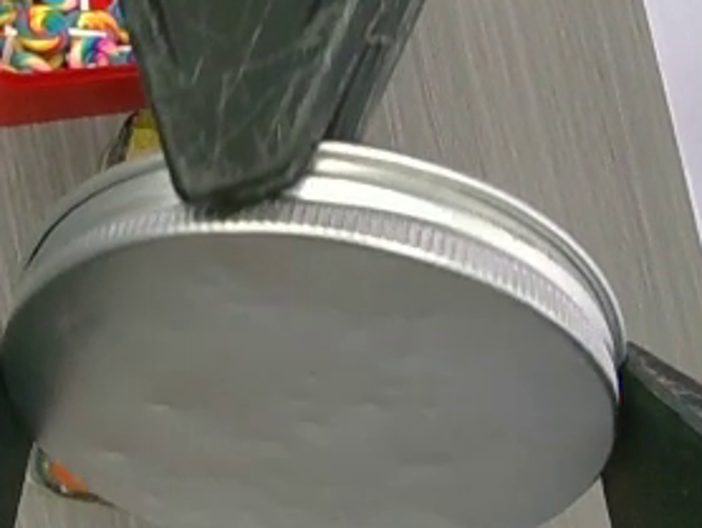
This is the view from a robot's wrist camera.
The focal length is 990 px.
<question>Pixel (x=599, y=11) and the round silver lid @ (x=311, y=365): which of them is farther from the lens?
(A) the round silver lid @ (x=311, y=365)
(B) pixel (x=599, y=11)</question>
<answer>(B)</answer>
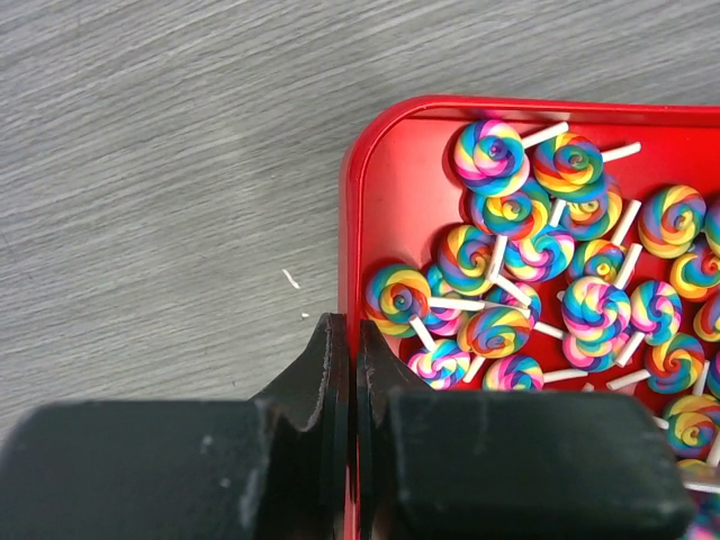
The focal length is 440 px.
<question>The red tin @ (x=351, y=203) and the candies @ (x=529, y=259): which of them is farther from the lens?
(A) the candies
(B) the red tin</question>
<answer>(A)</answer>
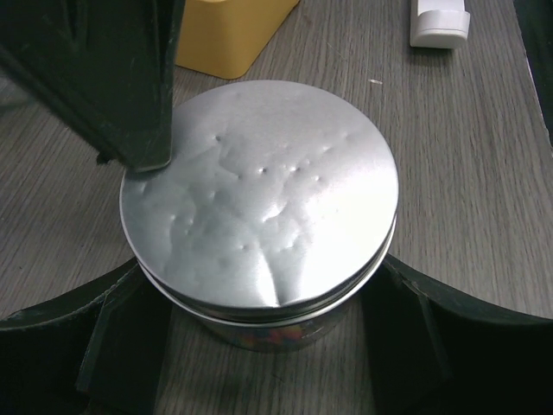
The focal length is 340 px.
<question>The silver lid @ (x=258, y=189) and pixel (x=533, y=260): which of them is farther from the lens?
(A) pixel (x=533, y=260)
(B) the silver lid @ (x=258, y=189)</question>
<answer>(A)</answer>
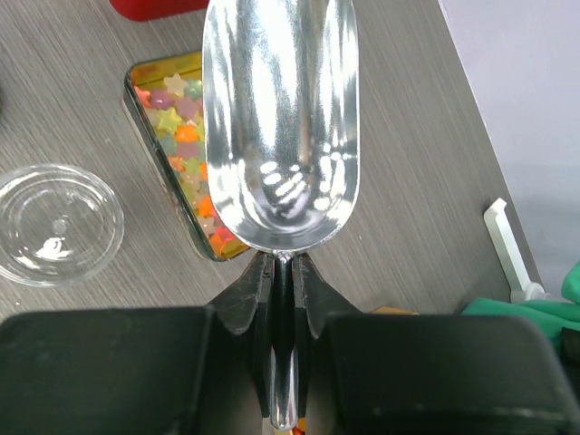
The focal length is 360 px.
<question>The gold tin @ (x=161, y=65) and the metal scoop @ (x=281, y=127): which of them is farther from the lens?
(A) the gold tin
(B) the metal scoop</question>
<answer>(A)</answer>
